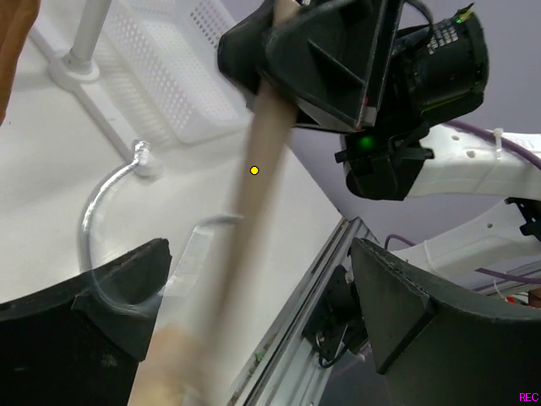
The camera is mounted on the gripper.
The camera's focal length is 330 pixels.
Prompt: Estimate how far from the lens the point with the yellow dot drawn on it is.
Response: about 147 mm

